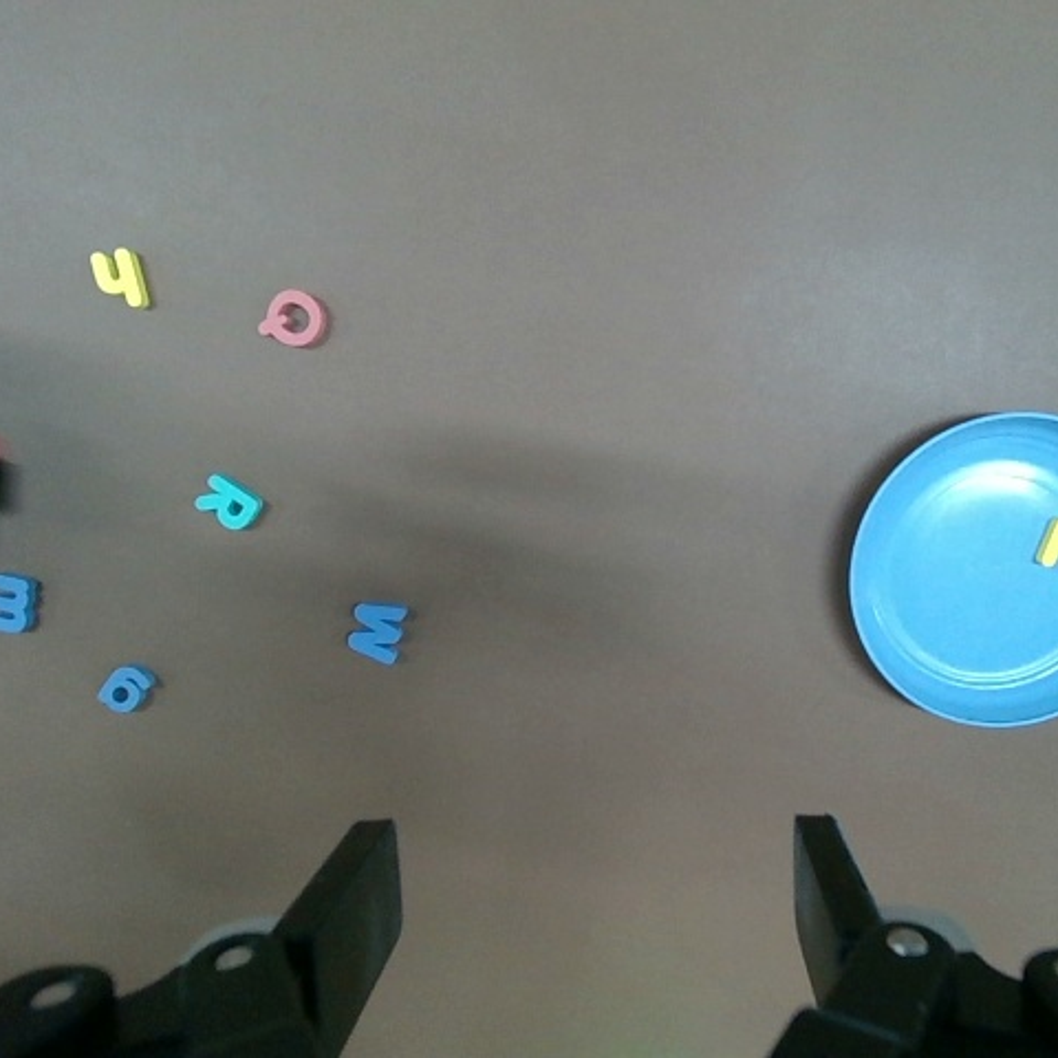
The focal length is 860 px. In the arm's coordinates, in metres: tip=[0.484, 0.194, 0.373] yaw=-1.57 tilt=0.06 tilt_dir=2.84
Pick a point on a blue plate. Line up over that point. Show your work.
Blue plate: at (1012, 549)
Going straight down, the gripper lands at: (639, 526)
Gap right in the picture ≈ 0.235 m
Gap up in the picture ≈ -0.018 m
Picture right, in the arm's axes = (cos(yaw), sin(yaw)) = (cos(-1.57), sin(-1.57)) = (0.001, -1.000)
Picture up, in the arm's axes = (-sin(yaw), cos(yaw)) = (1.000, 0.001)
Move = gap right * picture right + gap up * picture up = 0.235 * (0.001, -1.000) + (-0.018) * (1.000, 0.001) = (-0.018, -0.235) m
Target = tip + move = (0.484, 0.194) + (-0.018, -0.235) = (0.466, -0.041) m
Length of the move = sqrt((-0.018)^2 + (-0.235)^2) = 0.236 m
Lined up already (within 0.02 m)? 0.236 >= 0.02, so no
